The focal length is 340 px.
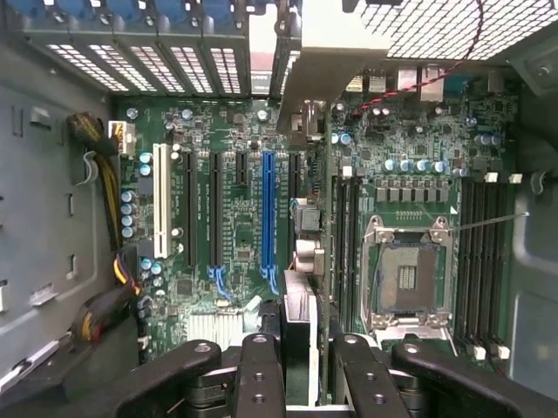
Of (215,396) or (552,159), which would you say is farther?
(552,159)

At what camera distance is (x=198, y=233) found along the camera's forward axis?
0.892 feet

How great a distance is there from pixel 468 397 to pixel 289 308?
59mm

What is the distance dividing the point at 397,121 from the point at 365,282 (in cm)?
13.3

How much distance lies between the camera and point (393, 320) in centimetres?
28.2

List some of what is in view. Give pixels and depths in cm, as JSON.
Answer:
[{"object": "gpu", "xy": [297, 322], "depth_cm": 11.7}, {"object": "motherboard", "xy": [235, 226], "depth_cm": 27.4}]

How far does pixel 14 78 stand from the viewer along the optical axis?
160 millimetres

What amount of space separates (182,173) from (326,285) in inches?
7.14

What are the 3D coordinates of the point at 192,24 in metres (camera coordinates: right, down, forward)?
(-0.040, -0.087, 0.157)

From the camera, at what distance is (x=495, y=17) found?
0.18 m

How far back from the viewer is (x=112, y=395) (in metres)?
0.08

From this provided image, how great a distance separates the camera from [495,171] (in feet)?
0.91

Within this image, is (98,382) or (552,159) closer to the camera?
(98,382)

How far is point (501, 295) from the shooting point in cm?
29.2

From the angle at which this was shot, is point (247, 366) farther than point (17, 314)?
No

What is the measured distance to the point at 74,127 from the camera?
19.5 centimetres

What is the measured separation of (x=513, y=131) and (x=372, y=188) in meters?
0.12

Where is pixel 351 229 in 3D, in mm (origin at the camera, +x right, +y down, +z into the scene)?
(59, 13, 276)
